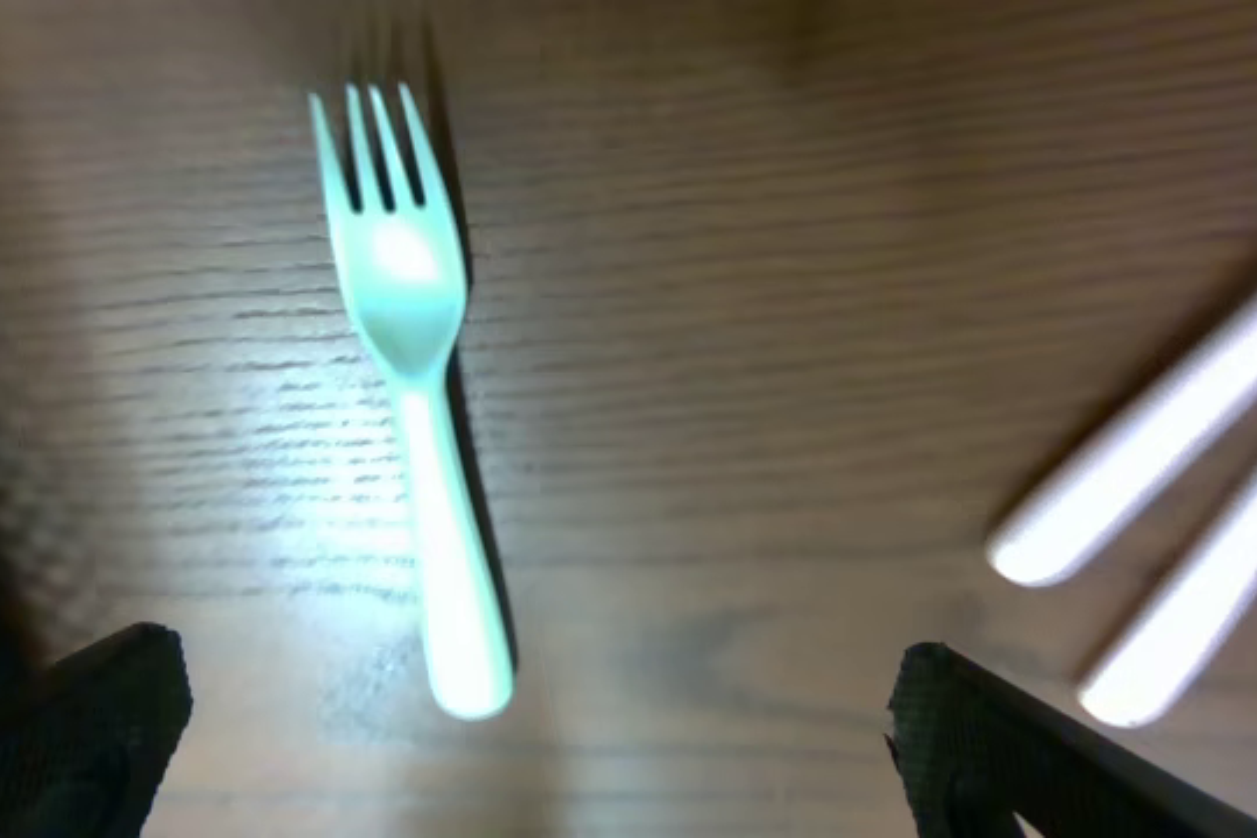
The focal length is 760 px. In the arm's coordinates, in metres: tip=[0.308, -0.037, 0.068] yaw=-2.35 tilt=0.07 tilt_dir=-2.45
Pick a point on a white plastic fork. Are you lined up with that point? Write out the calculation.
White plastic fork: pixel (396, 247)
Going straight down, the gripper lands at: (509, 413)
Gap right in the image ≈ -0.022 m
Gap up in the image ≈ 0.038 m
Image right, in the arm's axes = (cos(yaw), sin(yaw)) = (cos(-2.35), sin(-2.35)) = (-0.703, -0.711)
Image up, in the arm's axes = (-sin(yaw), cos(yaw)) = (0.711, -0.703)
Move = gap right × image right + gap up × image up = -0.022 × (-0.703, -0.711) + 0.038 × (0.711, -0.703) = (0.042, -0.011) m
Goal = tip + move = (0.308, -0.037) + (0.042, -0.011) = (0.350, -0.048) m
Distance to move = √(0.042² + (-0.011)²) = 0.043 m
Lined up (within 0.02 m)? 0.043 ≥ 0.02, so no
